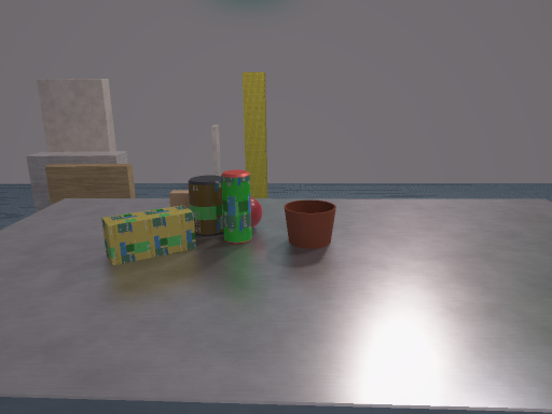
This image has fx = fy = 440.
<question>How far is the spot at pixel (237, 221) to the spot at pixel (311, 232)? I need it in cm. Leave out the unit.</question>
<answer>13.7</answer>
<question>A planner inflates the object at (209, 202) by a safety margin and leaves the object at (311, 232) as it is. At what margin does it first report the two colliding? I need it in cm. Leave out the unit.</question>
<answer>12.8</answer>
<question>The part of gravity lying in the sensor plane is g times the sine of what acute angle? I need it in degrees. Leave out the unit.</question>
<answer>74</answer>
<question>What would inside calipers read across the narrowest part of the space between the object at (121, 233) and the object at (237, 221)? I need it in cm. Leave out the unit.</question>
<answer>5.9</answer>
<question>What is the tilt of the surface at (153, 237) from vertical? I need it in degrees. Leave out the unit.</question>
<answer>0</answer>
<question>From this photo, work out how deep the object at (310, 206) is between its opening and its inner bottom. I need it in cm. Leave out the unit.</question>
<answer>6.4</answer>
